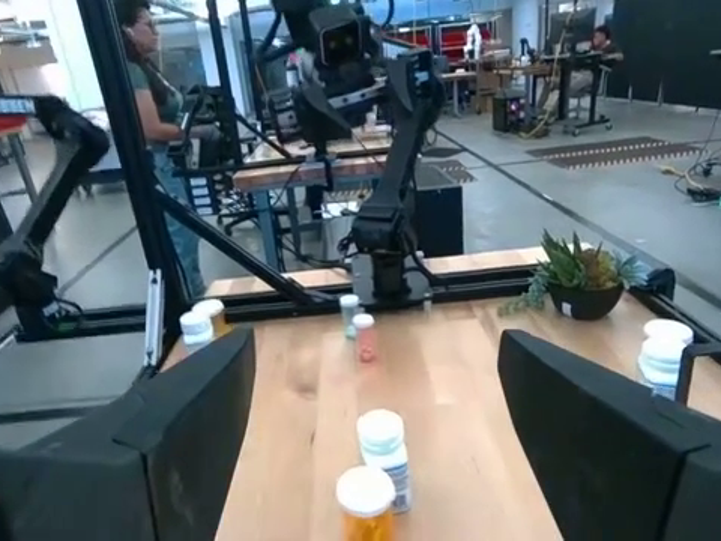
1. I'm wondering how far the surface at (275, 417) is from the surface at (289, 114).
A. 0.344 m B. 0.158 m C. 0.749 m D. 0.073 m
A.
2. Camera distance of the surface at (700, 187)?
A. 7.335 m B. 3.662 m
B.
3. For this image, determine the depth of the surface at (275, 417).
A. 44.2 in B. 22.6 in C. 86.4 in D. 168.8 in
B.
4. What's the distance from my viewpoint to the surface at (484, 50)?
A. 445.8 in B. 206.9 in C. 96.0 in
B.
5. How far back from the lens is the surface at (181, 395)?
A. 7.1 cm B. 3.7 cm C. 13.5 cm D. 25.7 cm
A.
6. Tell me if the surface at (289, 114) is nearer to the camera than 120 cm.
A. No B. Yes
B.
